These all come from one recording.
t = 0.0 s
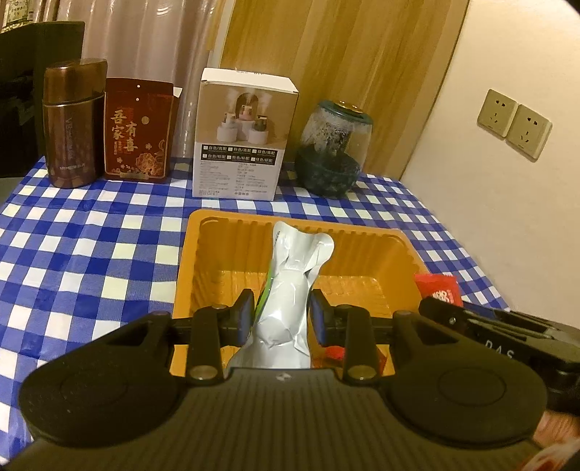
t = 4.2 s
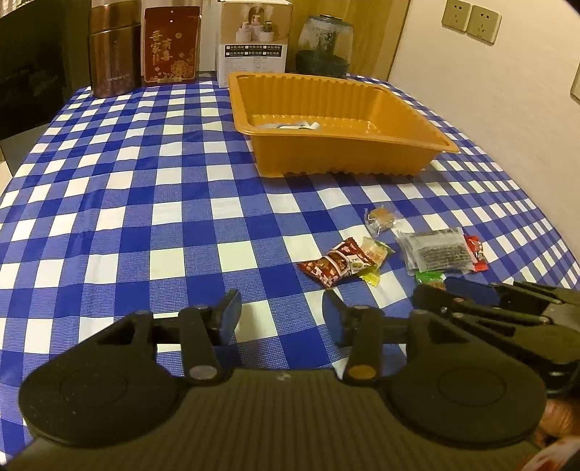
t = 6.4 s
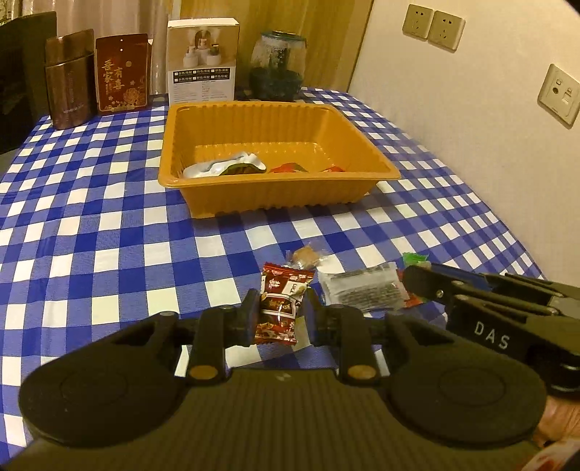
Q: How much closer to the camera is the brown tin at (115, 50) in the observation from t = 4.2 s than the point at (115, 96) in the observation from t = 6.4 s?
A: 71mm
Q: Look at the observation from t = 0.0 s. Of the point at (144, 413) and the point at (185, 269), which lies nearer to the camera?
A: the point at (144, 413)
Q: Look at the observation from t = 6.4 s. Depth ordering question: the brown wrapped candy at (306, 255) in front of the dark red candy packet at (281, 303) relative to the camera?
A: nope
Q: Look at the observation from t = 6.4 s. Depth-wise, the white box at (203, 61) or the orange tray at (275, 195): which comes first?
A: the orange tray
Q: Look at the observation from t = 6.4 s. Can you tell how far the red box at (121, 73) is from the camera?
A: 389mm
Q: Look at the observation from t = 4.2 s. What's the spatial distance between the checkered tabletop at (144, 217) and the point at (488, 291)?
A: 285mm
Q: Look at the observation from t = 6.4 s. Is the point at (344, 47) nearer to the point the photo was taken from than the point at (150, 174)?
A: nope
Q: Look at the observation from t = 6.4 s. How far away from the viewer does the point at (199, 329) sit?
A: 81mm
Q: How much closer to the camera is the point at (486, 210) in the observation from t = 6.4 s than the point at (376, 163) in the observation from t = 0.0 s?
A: 212mm
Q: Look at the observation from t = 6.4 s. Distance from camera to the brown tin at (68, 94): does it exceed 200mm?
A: yep
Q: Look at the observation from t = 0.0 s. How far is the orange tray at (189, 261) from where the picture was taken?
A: 224mm
